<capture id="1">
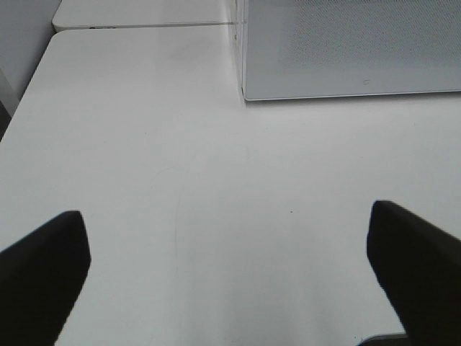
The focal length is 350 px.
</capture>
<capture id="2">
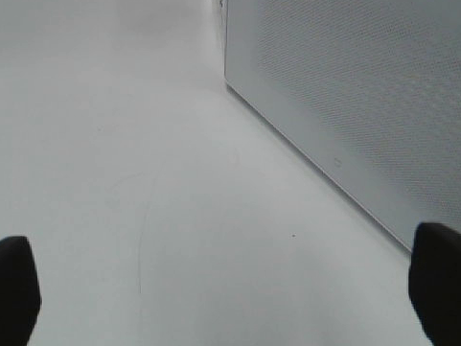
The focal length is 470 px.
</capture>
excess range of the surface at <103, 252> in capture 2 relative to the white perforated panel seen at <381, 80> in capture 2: 6.1 centimetres.
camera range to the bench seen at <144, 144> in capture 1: 49.8 centimetres.
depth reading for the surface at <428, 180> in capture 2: 35.0 centimetres.
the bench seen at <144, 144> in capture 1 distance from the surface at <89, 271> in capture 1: 18.7 centimetres.
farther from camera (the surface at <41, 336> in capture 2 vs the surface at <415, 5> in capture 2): The surface at <41, 336> in capture 2.
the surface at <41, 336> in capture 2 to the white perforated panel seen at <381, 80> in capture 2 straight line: 31.6 centimetres.
